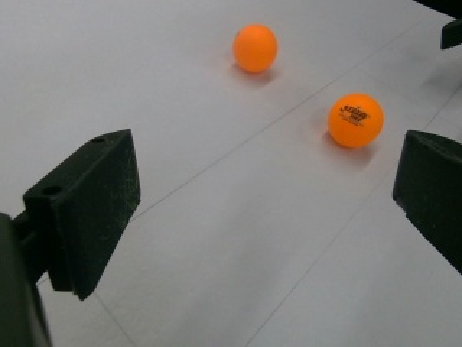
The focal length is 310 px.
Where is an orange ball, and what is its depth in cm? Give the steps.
Pixel: (254, 48)
Edge pixels: (238, 65), (270, 32)
Size in pixels = √((270 - 238)² + (65 - 32)²) = 46 px
Actual size ≈ 3.9 cm
Distance from the camera = focal length · actual size / size in pixels = 310 · 3.9 / 46 = 26.3 cm
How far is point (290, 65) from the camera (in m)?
0.310
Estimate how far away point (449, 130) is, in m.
0.283
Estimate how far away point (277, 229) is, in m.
0.191
